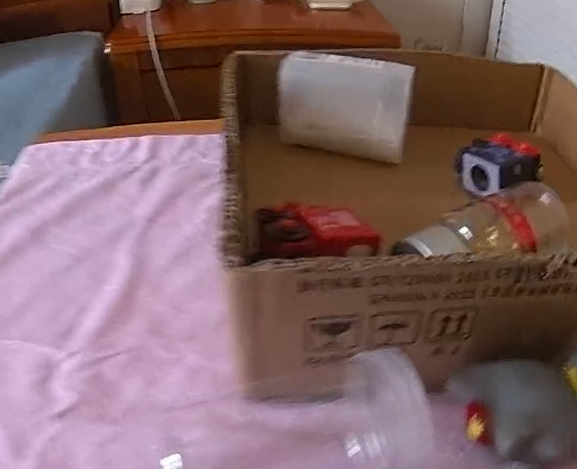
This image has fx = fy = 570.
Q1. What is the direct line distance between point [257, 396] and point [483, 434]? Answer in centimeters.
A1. 10 centimeters.

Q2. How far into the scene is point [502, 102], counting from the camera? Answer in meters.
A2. 0.42 meters.

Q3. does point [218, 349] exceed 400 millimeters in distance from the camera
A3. No.

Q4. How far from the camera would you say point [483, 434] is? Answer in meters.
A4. 0.20 meters.

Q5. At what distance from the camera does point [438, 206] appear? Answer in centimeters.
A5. 34 centimeters.

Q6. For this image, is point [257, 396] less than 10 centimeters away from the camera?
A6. No.

